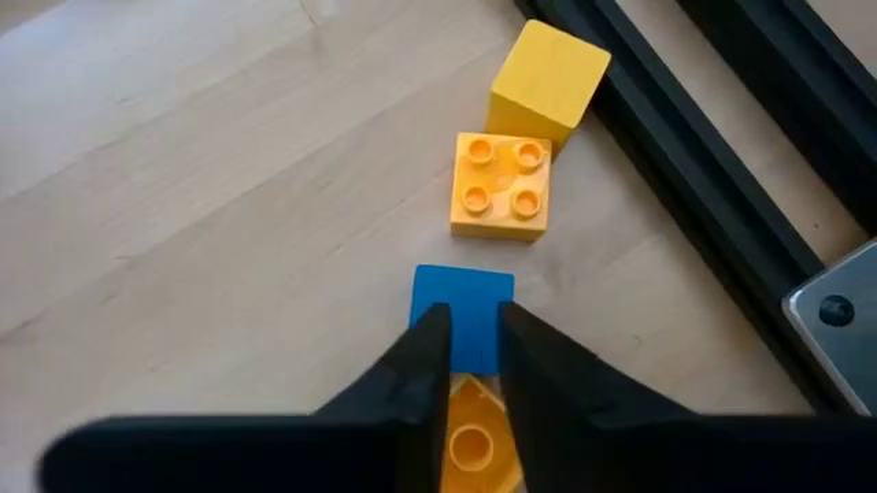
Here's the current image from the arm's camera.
(1) what depth is the yellow-orange block at (469, 427) at
Solution: roughly 13.3cm
(2) Determine the lateral and vertical displacement of the end effector required to align it with the yellow cube at (548, 80) in the tool frame.
Solution: 2.5cm right / 5.6cm up
(3) Say whether the arm needs to shift left or right to align with the yellow studded block at (503, 185).
Solution: right
(4) What lateral offset separates the blue block at (462, 308) from the gripper's fingertips?
Solution: 0.4cm left
(5) Please say distance from gripper finger tip until the black frame rail at (713, 180).
Solution: roughly 10.0cm
(6) How far laterally do the gripper fingers have to travel to be aligned with the yellow-orange block at (469, 427)?
Solution: 0.2cm left
(7) What forward distance along the tool axis separates the fingertips from the yellow cube at (548, 80)?
Solution: roughly 5.9cm
